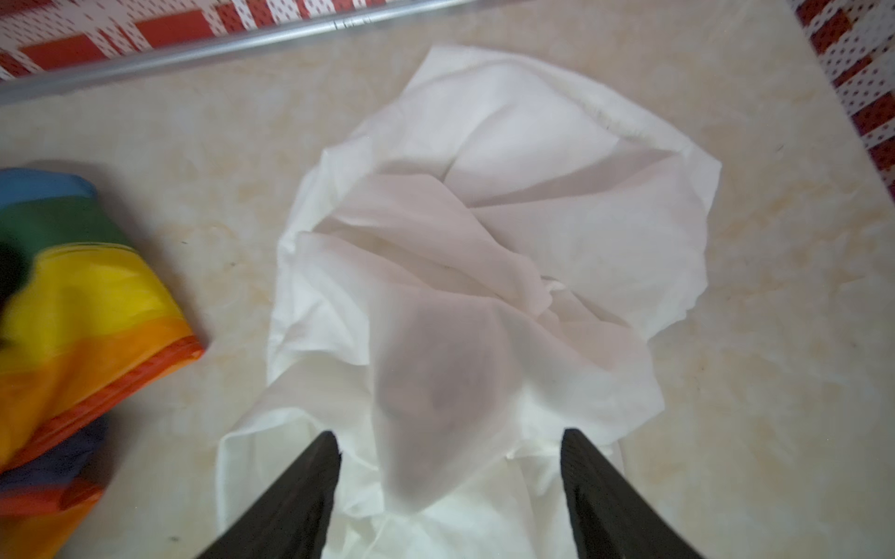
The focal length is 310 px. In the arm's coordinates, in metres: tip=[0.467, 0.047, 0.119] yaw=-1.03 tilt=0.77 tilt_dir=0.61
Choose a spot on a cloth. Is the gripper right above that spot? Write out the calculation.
Cloth: at (511, 173)
Where the gripper would land: (453, 437)
Offset right in the image: about 0.035 m
Offset up in the image: about 0.138 m
Image right, in the arm's axes = (cos(yaw), sin(yaw)) = (cos(-1.03), sin(-1.03)) = (0.515, -0.857)
Image up, in the arm's axes = (-sin(yaw), cos(yaw)) = (0.857, 0.515)
Move = offset right * image right + offset up * image up = 0.035 * (0.515, -0.857) + 0.138 * (0.857, 0.515) = (0.136, 0.041) m
Target = tip + move = (0.467, 0.047) + (0.136, 0.041) = (0.603, 0.088) m
Length of the move = sqrt(0.136^2 + 0.041^2) = 0.142 m
Lined up (within 0.02 m)? 0.142 >= 0.02, so no
